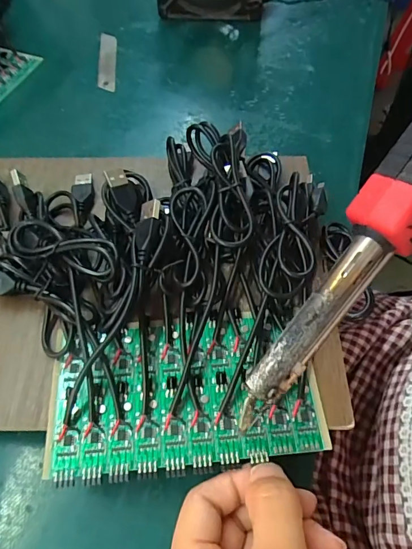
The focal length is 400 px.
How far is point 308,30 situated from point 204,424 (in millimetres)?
449

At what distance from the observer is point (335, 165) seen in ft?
1.15

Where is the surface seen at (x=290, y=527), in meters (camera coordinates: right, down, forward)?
(0.033, 0.101, 0.160)

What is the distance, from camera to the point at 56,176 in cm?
30.3

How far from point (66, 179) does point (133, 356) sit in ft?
0.50

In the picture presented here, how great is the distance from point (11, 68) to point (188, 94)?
0.618 feet

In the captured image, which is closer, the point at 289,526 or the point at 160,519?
the point at 289,526

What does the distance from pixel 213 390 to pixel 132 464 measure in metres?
0.05

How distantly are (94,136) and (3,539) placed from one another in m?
0.31

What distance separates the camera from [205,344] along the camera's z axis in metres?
0.23

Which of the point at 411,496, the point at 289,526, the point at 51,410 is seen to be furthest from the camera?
the point at 411,496

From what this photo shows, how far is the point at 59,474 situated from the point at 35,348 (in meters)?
0.07

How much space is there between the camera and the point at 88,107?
0.39 metres

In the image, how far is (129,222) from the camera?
24.8 centimetres

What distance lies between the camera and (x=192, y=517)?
0.594 ft

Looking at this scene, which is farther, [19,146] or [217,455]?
[19,146]

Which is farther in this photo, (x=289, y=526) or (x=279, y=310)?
(x=279, y=310)

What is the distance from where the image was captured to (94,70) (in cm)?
41.6

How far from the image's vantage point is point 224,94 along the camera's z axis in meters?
0.40

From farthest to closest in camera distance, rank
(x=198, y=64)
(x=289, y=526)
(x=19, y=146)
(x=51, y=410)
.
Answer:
1. (x=198, y=64)
2. (x=19, y=146)
3. (x=51, y=410)
4. (x=289, y=526)

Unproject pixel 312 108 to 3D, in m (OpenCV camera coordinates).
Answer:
(0.102, -0.159, 0.387)

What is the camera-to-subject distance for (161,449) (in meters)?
0.20

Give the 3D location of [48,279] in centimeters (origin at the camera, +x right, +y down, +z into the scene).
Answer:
(-9.1, 0.3, 23.4)
